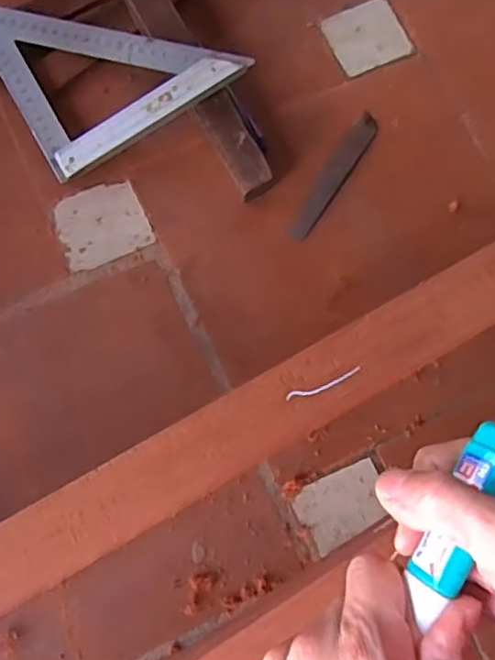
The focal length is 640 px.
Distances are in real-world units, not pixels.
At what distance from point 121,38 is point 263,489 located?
0.396 m

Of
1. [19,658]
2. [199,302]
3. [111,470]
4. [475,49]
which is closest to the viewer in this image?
[111,470]

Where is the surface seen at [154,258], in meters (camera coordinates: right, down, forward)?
(-0.080, -0.060, 0.543)

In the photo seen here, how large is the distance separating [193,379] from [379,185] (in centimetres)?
23.9

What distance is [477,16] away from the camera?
0.627 m

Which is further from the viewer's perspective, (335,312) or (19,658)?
(335,312)

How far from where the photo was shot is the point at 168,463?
0.401 metres

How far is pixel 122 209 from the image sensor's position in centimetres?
55.2

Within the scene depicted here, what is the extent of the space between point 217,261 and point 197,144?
108mm

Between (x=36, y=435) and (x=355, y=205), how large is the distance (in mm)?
331

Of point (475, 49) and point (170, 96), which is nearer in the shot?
point (170, 96)

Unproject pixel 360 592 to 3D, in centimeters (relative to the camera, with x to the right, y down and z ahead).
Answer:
(4.7, 11.0, 26.9)

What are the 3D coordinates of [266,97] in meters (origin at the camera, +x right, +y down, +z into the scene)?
(0.017, -0.212, 0.590)

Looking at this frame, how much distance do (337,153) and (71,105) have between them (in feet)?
0.799

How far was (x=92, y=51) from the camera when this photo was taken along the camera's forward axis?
21.73 inches

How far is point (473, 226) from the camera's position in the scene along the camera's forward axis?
57.8 centimetres

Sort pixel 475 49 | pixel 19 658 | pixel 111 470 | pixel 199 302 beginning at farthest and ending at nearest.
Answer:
pixel 475 49, pixel 199 302, pixel 19 658, pixel 111 470

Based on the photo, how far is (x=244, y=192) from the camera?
0.542 meters

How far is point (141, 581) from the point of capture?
474 millimetres

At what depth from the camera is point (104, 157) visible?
55.7 cm

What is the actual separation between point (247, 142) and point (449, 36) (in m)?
0.237

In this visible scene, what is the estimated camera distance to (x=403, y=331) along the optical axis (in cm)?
43.7

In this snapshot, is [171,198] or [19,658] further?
[171,198]
